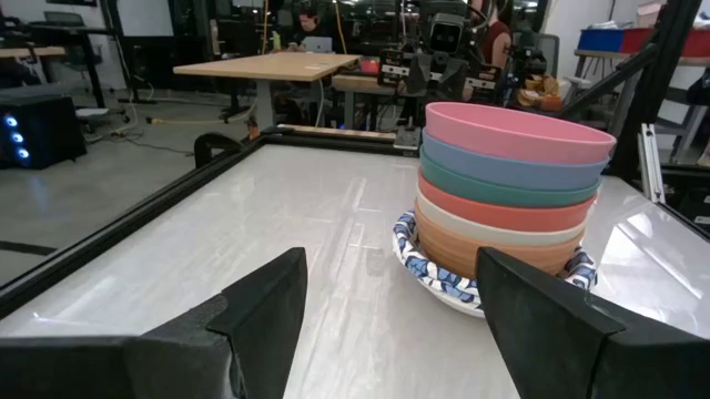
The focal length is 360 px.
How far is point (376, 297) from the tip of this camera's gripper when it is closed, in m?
0.26

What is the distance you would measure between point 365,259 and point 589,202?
0.761ft

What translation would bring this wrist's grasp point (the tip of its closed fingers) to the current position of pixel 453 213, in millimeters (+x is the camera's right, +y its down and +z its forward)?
(66, -11, 180)

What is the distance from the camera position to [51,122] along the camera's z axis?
123.97 inches

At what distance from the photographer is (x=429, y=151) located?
30.1 cm

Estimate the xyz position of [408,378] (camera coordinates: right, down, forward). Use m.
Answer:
(0.038, 0.134, 0.272)

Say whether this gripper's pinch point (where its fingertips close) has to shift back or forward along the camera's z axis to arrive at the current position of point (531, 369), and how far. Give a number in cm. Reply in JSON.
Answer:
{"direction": "back", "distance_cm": 3.1}

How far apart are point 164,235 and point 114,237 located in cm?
5.4

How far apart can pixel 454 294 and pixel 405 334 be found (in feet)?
0.20

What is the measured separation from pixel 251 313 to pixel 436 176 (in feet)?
0.82

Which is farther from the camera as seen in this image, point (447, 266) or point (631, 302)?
point (631, 302)

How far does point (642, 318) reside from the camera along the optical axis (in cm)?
6.3

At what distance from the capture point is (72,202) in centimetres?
253.3

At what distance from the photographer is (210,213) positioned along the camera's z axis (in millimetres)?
508

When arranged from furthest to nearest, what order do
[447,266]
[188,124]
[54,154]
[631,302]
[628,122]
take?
[188,124] → [54,154] → [628,122] → [631,302] → [447,266]

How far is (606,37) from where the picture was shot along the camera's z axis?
3.87 meters

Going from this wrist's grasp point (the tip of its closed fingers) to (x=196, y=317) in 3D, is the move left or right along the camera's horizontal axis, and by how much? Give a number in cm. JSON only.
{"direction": "left", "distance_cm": 3.9}

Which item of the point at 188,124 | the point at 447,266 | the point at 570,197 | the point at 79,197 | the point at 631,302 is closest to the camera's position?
the point at 570,197

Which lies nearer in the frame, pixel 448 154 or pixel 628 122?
pixel 448 154

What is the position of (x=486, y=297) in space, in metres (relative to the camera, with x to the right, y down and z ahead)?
(0.035, 0.026, 0.099)

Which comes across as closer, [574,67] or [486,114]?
[486,114]

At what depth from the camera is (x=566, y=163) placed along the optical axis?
0.822 feet

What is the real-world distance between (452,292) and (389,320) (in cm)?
7.1

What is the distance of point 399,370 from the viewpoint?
27.8cm

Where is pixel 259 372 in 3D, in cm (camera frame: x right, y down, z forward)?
(-2.0, 3.3, 7.0)

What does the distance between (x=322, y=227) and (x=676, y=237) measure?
492 mm

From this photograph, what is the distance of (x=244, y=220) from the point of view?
19.37 inches
